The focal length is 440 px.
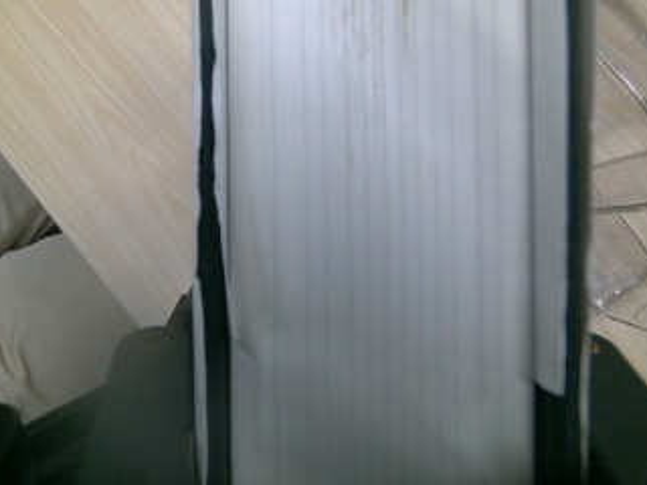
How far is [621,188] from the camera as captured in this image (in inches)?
11.02

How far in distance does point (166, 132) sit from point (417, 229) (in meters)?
0.262

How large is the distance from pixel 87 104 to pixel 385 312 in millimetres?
298

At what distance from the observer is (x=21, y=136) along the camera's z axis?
0.942 feet

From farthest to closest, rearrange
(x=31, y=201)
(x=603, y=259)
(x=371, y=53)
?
(x=31, y=201) > (x=603, y=259) > (x=371, y=53)

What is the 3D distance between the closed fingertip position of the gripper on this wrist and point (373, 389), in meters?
0.052

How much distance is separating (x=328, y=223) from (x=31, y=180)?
304 mm

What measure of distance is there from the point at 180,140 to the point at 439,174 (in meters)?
0.256

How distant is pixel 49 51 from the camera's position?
28.6cm

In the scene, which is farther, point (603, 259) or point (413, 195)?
point (603, 259)

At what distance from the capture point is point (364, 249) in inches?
2.45

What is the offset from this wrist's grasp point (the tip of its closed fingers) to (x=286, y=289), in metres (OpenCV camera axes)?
(-0.007, 0.000, -0.050)

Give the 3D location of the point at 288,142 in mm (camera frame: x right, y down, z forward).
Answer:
(-5, -14, 62)

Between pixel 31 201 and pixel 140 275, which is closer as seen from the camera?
pixel 140 275

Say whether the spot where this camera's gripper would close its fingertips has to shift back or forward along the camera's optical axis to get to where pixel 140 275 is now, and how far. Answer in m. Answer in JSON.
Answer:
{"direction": "forward", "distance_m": 0.173}

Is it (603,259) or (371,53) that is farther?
(603,259)

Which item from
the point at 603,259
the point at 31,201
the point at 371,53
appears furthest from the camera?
the point at 31,201

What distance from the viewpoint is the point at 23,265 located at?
386 mm

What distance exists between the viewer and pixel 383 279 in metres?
0.062

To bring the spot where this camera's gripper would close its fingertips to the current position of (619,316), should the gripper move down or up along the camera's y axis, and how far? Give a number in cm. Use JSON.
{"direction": "down", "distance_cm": 3.9}

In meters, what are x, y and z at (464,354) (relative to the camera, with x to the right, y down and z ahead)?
(0.020, 0.016, 0.063)

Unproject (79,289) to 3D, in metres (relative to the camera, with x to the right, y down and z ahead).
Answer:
(-0.215, 0.042, 0.374)

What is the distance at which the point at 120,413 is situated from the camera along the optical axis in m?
0.059

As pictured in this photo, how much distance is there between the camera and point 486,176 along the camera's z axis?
62 mm

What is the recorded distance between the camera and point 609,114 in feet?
0.915

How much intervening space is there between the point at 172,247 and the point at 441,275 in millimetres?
252

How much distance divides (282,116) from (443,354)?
0.041 metres
